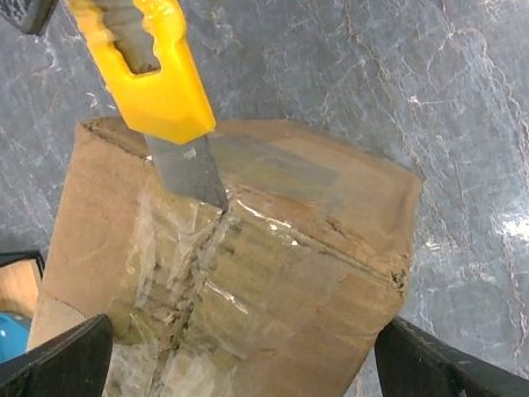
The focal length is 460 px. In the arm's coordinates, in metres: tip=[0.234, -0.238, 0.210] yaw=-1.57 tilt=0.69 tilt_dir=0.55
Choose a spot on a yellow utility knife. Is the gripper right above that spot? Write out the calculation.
Yellow utility knife: at (132, 24)
Going straight down, the gripper lands at: (241, 322)
Gap right in the picture ≈ -0.010 m
Gap up in the picture ≈ 0.083 m
Picture right, in the arm's axes = (cos(yaw), sin(yaw)) = (cos(-1.57), sin(-1.57)) = (0.001, -1.000)
Picture up, in the arm's axes = (-sin(yaw), cos(yaw)) = (1.000, 0.001)
Move = gap right × picture right + gap up × picture up = -0.010 × (0.001, -1.000) + 0.083 × (1.000, 0.001) = (0.083, 0.010) m
Target = tip + move = (0.234, -0.238) + (0.083, 0.010) = (0.317, -0.228) m
Length of the move = √(0.083² + 0.010²) = 0.084 m
Lined up (within 0.02 m)? 0.084 ≥ 0.02, so no
